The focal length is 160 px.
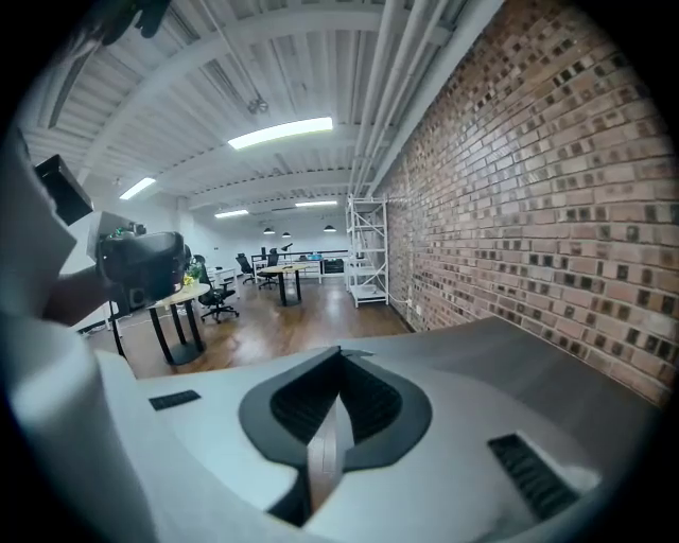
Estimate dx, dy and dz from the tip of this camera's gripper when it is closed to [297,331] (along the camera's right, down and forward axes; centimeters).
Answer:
(-60.2, 85.9, 202.0)

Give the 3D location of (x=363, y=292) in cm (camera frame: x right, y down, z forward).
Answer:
(46.4, 50.4, 317.2)

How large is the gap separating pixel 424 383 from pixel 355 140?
2823mm

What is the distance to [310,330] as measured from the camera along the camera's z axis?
2.14 meters

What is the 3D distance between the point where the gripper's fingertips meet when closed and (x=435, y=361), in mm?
510

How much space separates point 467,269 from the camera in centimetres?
94.6

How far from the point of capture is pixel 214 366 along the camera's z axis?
1.26m

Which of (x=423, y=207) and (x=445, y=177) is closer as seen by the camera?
(x=445, y=177)

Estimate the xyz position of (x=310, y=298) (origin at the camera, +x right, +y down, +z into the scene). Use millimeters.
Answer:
(-687, 712, 3542)

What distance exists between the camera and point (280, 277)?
3.16 meters

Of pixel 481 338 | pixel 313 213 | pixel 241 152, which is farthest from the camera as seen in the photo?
pixel 313 213

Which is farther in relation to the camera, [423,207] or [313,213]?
[313,213]

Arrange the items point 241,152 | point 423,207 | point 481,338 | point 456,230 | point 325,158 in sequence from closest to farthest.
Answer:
point 481,338
point 456,230
point 423,207
point 241,152
point 325,158

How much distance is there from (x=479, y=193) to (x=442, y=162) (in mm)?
491

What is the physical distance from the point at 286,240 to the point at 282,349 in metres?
4.22

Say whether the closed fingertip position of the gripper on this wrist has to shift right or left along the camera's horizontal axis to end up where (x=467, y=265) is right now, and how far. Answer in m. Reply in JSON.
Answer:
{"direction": "right", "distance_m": 0.898}

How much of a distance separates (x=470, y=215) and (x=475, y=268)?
0.36 m

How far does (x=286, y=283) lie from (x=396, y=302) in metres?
3.71

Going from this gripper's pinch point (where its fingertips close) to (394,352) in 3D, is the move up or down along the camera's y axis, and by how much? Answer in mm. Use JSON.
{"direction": "down", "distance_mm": 243}

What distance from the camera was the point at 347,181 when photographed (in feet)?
11.90

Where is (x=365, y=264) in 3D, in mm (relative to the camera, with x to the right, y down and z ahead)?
(625, -69, 3932)

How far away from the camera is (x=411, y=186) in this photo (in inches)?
66.04

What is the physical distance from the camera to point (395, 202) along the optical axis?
2.27 metres

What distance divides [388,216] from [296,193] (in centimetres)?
321.5

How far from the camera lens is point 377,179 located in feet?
10.17

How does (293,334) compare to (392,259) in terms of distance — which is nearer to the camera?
(293,334)

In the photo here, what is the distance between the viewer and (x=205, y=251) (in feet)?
14.28
